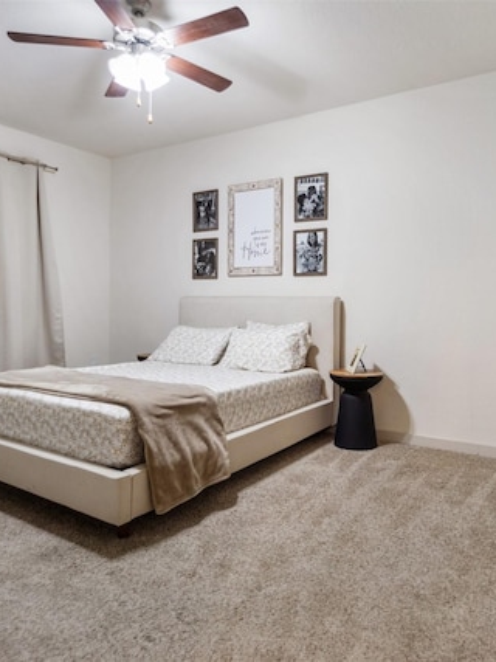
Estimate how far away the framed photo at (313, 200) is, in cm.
372.7
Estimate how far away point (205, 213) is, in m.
4.316
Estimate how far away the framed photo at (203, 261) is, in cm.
434.8
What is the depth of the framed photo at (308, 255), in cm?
375.6
